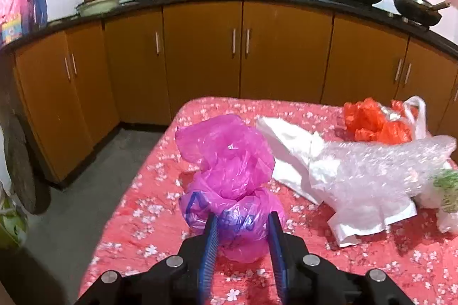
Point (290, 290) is 9.6 centimetres above the work surface.
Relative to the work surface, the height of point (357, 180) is 6.7 centimetres.
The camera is 16.9 centimetres above the work surface.
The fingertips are 6.0 centimetres off the work surface.
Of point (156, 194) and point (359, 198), point (156, 194) is lower.
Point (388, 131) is 4.8 centimetres above the work surface.
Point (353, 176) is 6.9 centimetres above the work surface.
